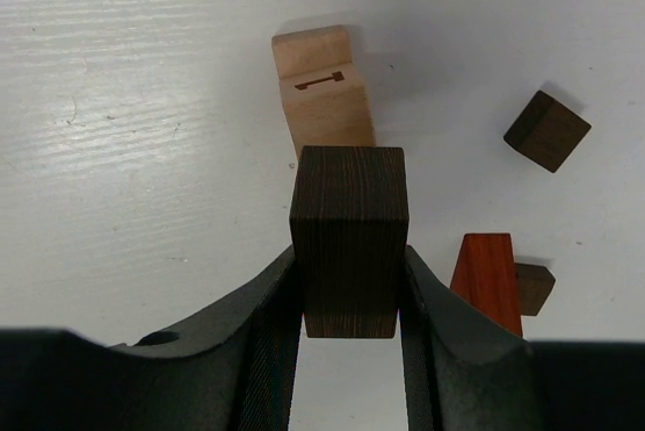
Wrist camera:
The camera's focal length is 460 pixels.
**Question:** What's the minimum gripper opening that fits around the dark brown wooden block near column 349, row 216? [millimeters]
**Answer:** 28 mm

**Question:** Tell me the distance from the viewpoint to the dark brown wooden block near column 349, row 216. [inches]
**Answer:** 4.3 in

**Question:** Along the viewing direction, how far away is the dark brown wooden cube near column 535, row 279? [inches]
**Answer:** 10.6 in

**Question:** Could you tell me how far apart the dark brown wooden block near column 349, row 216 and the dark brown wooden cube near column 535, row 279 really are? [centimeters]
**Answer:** 19.5 cm

